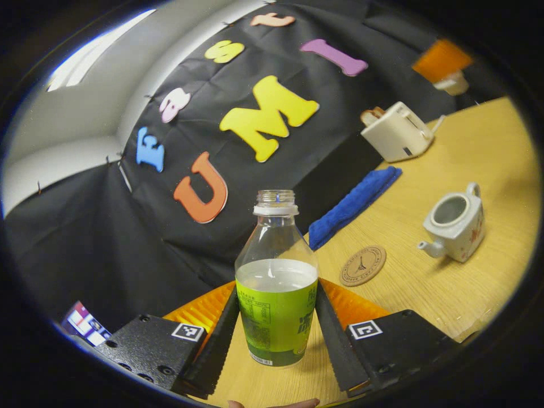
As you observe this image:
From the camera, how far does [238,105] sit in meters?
0.64

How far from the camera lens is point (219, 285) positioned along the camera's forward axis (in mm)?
800

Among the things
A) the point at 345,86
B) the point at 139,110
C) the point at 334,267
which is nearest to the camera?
the point at 334,267

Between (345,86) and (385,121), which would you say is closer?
(385,121)

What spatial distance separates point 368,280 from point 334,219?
270 millimetres

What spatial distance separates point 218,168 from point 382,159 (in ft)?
2.16

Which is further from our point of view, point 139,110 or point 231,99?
point 139,110

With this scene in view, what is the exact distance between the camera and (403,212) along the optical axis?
0.820 feet

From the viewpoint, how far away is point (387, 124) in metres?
0.36

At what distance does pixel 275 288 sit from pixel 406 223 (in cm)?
24.1

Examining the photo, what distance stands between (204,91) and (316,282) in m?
0.95

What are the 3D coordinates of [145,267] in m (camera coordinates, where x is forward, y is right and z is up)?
(0.656, -0.603, -0.338)

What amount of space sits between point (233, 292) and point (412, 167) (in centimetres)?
48.5

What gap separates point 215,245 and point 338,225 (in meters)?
0.57

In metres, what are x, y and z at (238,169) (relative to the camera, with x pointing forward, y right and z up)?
(0.699, -0.132, 0.157)

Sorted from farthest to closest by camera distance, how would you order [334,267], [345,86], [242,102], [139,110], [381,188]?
1. [139,110]
2. [242,102]
3. [345,86]
4. [381,188]
5. [334,267]

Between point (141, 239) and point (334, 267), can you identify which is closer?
point (334, 267)

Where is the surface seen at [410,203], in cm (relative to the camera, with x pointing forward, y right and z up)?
(25.4, 24.6, 0.3)

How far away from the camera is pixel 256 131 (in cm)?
64.0

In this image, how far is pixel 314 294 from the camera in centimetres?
11.0

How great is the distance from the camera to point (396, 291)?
138 millimetres

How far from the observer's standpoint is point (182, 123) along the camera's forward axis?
2.437ft

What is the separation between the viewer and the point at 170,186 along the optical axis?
0.81 meters
